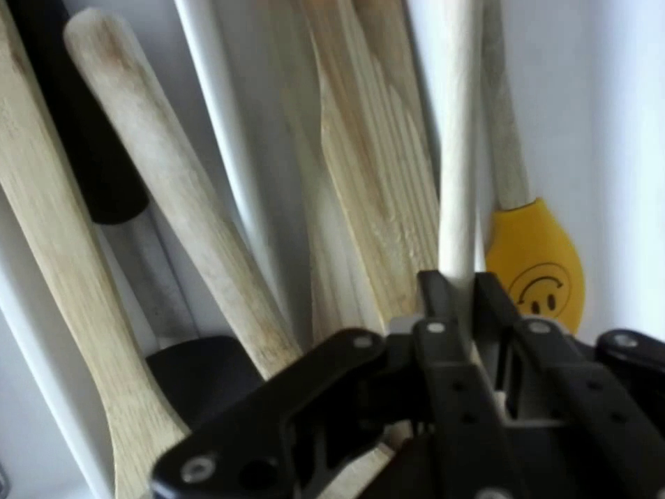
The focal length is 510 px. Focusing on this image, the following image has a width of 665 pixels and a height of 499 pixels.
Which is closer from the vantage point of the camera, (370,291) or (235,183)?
(235,183)

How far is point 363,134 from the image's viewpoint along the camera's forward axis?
207 millimetres

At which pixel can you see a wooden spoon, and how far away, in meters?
(458,138), 0.157 meters

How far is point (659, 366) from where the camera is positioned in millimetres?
106

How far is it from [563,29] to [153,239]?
21.4 centimetres

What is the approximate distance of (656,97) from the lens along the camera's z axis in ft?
0.703

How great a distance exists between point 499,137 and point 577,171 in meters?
0.051

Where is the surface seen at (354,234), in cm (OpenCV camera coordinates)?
(0.9, -0.6, 21.1)

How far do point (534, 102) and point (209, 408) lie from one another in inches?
8.22

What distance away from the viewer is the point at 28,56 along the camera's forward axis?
0.635 feet

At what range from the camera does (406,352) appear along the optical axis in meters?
0.124

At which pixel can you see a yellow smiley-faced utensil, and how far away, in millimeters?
(539,257), 259 millimeters

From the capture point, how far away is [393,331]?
13.7 centimetres

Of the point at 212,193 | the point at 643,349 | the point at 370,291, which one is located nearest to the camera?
the point at 643,349

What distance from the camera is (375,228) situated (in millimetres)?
212

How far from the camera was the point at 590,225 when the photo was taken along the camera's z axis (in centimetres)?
26.6

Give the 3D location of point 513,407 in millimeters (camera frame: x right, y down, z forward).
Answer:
(45, 40, 126)

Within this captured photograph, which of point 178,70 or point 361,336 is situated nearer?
point 361,336

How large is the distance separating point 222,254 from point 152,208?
0.183 ft
